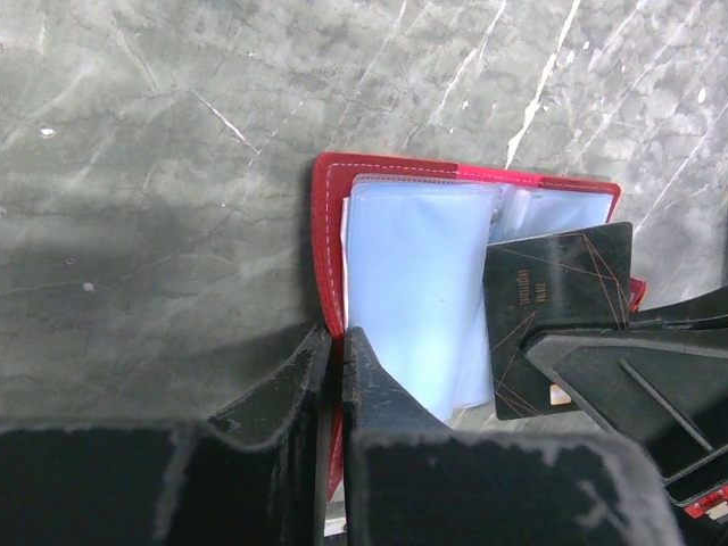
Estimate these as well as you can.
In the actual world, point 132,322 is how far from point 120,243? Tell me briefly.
Approximately 0.022 m.
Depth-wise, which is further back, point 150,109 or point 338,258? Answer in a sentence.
My answer is point 338,258.
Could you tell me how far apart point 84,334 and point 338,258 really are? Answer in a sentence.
They're about 0.070 m apart.
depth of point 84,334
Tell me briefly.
About 0.119 m.
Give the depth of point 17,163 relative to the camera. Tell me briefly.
About 0.099 m from the camera.
